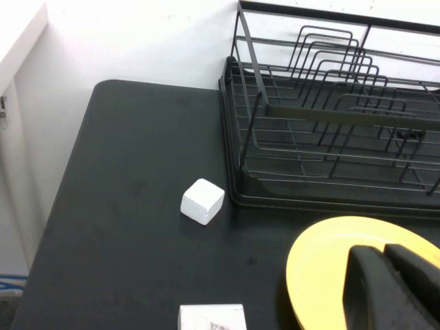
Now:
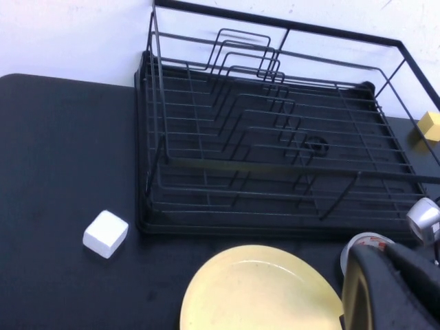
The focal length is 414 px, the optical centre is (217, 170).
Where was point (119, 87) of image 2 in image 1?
[206, 90]
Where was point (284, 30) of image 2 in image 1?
[365, 27]
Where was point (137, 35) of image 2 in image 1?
[222, 41]
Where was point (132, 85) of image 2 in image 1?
[217, 88]
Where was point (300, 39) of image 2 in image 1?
[382, 36]
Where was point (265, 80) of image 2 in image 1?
[347, 80]
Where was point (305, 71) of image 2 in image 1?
[389, 72]
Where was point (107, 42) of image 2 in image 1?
[195, 46]
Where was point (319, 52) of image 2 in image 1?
[402, 49]
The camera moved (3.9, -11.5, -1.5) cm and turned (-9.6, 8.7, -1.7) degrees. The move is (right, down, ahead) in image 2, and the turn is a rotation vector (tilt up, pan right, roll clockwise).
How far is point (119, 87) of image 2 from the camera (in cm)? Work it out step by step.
In image 1: (206, 90)
Lens distortion: small
Corrected for the turn = (206, 90) rotated by (9.6, -8.7, 1.7) degrees = (144, 12)
Shift in y = 12 - 87 = -75 px
Pixels from centre = 12 - 170 = -158 px
Depth = (focal length * move down - pixels from centre * move ahead) / shift = (414 * (-11.5) - (-158) * (-1.5)) / (-75) = (-4761 - 237) / (-75) = -4998 / (-75) = 66.6 cm
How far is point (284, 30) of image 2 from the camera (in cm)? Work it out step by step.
In image 1: (365, 27)
Lens distortion: small
Corrected for the turn = (365, 27) rotated by (9.6, -8.7, 1.7) degrees = (311, -44)
Shift in y = -44 - 30 = -74 px
Pixels from centre = -44 - 170 = -214 px
Depth = (focal length * move down - pixels from centre * move ahead) / shift = (414 * (-11.5) - (-214) * (-1.5)) / (-74) = (-4761 - 321) / (-74) = -5082 / (-74) = 68.7 cm
